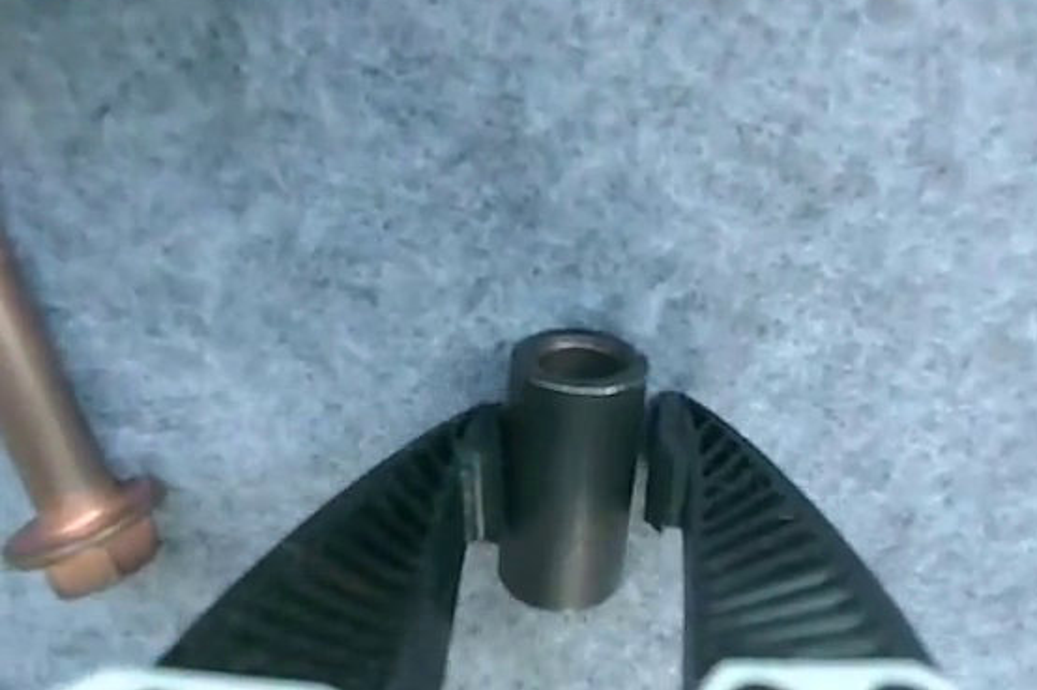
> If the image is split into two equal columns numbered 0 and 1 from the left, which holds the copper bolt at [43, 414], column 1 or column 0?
column 0
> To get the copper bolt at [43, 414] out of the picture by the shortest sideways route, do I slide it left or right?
left
